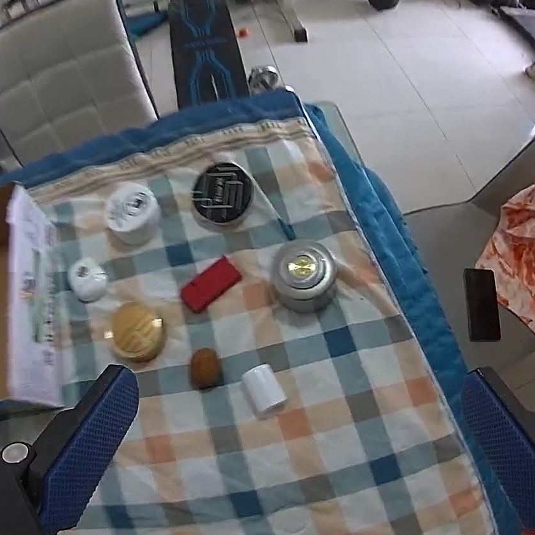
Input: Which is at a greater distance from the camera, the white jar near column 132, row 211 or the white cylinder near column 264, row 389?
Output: the white jar
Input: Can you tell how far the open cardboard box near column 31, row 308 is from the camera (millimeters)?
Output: about 337 mm
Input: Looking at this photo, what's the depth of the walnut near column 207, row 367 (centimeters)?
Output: about 37.3 cm
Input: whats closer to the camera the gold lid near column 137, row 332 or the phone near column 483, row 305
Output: the gold lid
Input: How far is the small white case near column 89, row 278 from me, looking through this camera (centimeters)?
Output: about 40.9 cm
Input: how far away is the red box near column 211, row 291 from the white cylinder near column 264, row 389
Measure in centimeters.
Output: about 12.3 cm
